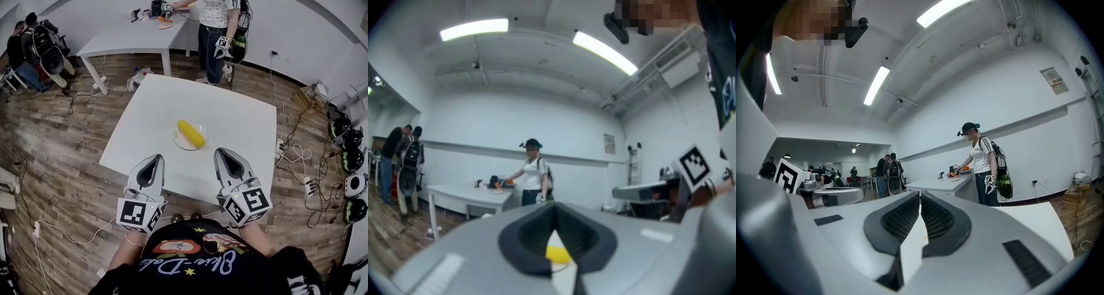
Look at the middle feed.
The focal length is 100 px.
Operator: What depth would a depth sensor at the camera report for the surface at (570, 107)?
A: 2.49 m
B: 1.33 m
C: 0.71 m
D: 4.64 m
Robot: A
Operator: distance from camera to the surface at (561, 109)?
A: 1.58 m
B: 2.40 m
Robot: B
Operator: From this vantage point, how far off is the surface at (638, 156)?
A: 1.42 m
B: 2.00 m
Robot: B
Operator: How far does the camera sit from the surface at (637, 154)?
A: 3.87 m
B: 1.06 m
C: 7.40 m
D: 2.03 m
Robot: D
